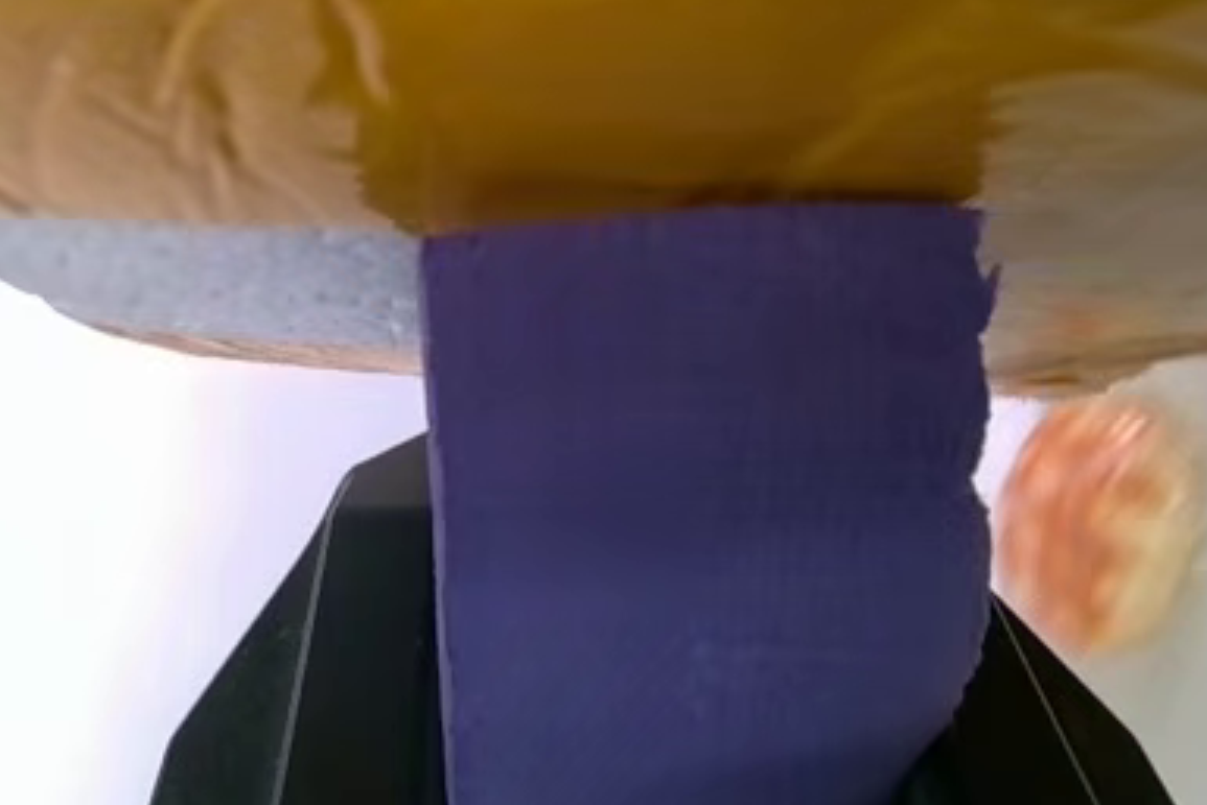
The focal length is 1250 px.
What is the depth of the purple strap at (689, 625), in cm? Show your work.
Actual span ≈ 2.7 cm
Edge pixels: (441, 637), (986, 612)
Span in pixels = sqrt((986 - 441)^2 + (637 - 612)^2) = 546 px
Depth = focal length * actual span / span in pixels = 1250 * 2.7 / 546 = 6.2 cm
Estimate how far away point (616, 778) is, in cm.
6.2
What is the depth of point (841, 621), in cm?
6.1
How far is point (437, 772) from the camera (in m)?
0.062
